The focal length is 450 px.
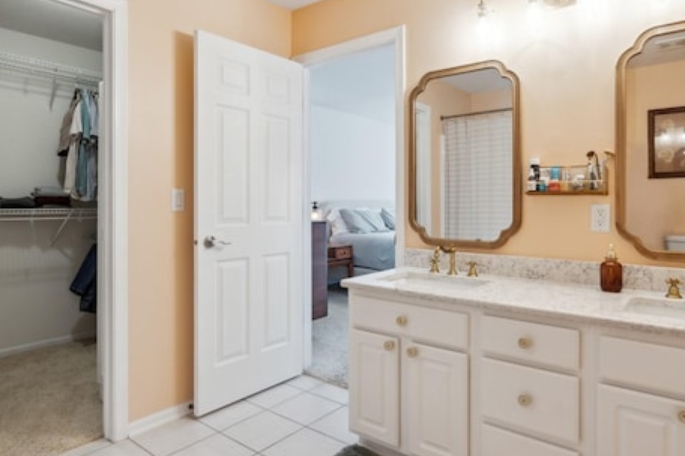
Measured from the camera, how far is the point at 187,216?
258 cm

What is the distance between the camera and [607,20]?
72.0 inches

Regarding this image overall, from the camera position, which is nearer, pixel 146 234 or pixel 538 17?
pixel 538 17

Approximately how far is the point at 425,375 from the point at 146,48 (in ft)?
6.94

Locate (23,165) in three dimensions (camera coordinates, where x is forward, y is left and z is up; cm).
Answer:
(357, 241, 48)

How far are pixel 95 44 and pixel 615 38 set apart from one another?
12.3 ft

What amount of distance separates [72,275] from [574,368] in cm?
383

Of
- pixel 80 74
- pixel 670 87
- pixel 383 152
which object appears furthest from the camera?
pixel 383 152

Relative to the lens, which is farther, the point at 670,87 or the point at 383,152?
the point at 383,152

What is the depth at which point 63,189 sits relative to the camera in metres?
3.63

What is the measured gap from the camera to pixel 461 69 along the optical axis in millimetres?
2259

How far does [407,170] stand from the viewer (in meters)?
2.50

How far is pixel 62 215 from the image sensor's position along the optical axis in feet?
11.9

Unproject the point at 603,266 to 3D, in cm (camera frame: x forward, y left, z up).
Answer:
(176, -105, -15)

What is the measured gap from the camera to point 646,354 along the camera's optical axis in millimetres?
1320

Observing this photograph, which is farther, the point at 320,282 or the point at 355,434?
the point at 320,282

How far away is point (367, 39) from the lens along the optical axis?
2668 mm

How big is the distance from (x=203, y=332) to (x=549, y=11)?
7.72ft

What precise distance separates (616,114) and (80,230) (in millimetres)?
3945

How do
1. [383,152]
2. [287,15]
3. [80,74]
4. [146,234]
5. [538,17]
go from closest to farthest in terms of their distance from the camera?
[538,17]
[146,234]
[287,15]
[80,74]
[383,152]

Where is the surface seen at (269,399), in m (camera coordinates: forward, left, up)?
(2.73, 0.43, -1.02)

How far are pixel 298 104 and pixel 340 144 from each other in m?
3.64

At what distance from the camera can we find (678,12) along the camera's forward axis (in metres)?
1.67
